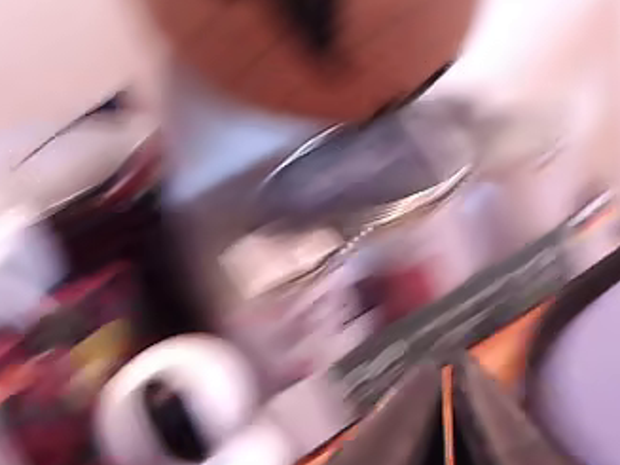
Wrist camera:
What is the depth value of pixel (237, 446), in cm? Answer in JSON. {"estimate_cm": 56.3}
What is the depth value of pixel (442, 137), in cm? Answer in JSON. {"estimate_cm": 69.5}
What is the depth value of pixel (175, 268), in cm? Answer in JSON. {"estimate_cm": 62.2}
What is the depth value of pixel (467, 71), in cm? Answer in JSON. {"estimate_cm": 83.0}
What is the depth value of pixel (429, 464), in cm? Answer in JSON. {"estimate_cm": 10.8}
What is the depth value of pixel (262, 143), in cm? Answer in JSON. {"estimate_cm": 71.1}
